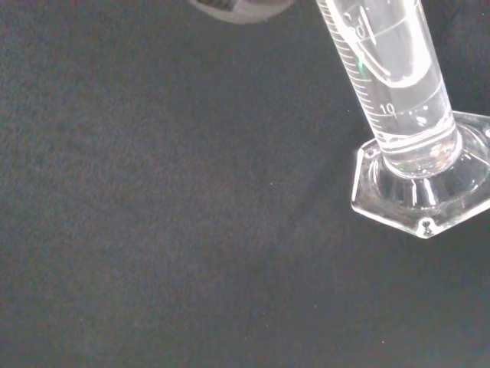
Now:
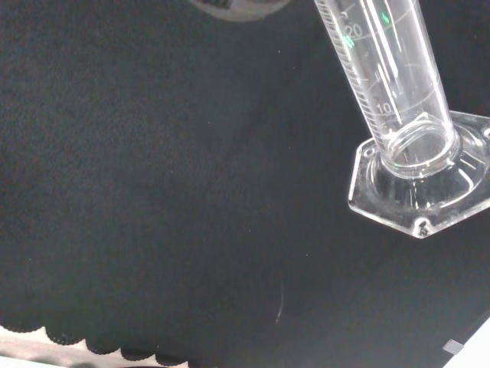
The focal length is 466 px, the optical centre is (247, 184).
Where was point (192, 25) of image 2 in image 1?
[256, 83]
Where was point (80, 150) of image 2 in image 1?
[138, 207]
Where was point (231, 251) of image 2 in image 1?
[294, 328]
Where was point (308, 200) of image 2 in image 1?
[383, 275]
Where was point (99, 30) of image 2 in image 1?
[164, 87]
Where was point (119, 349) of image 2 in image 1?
out of view
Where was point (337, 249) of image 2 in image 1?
[418, 336]
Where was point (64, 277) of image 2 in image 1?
[115, 342]
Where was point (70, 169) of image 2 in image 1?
[128, 226]
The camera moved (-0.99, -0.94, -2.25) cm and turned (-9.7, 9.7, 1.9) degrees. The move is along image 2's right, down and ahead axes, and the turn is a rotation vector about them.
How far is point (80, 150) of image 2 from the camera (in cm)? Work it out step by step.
Same point in image 1: (138, 207)
Lens distortion: small
Corrected for the turn = (138, 207) rotated by (9.7, -9.7, -1.9) degrees = (49, 132)
Disparity in x = 49 - 80 = -31 px
Pixels from centre = 49 - 247 = -198 px
Depth = (focal length * move right - pixels from centre * move ahead) / disparity = (466 * (-0.99) - (-198) * (-2.25)) / (-31) = (-461.34 - 445.5) / (-31) = -906.84 / (-31) = 29.3 cm
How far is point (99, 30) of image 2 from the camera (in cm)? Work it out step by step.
Same point in image 1: (164, 87)
Lens distortion: small
Corrected for the turn = (164, 87) rotated by (9.7, -9.7, -1.9) degrees = (67, -2)
Disparity in x = 67 - 99 = -32 px
Pixels from centre = 67 - 247 = -180 px
Depth = (focal length * move right - pixels from centre * move ahead) / disparity = (466 * (-0.99) - (-180) * (-2.25)) / (-32) = (-461.34 - 405) / (-32) = -866.34 / (-32) = 27.1 cm
